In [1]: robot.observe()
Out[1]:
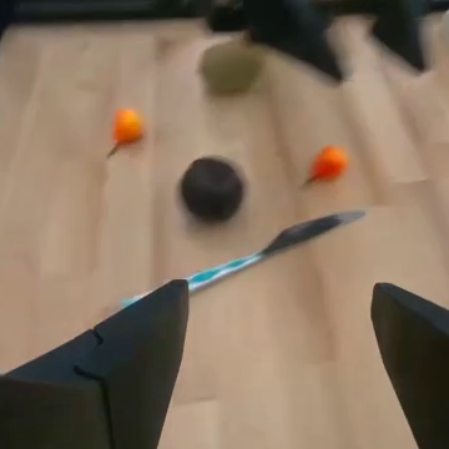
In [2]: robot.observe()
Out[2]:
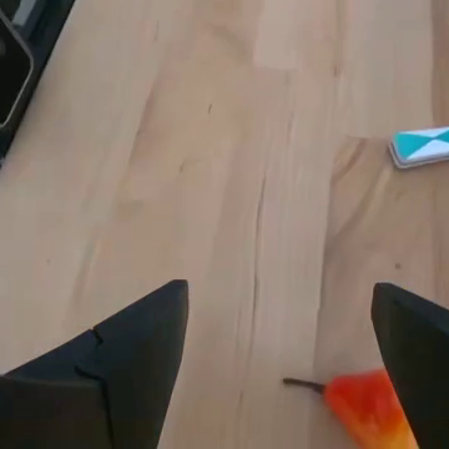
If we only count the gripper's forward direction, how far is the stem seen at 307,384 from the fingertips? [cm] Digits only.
2.5
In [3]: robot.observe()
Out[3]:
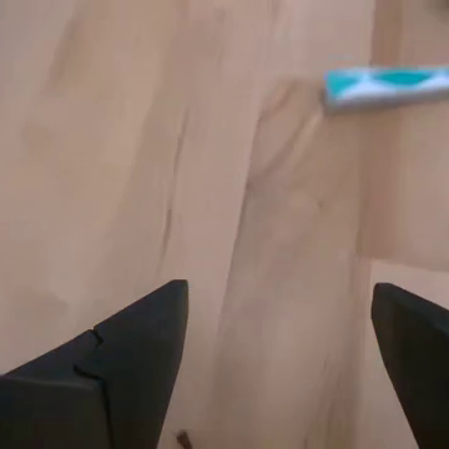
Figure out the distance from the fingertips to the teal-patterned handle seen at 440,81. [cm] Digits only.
12.9
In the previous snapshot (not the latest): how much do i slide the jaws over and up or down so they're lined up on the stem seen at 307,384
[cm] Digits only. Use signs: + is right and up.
[1.1, -5.2]
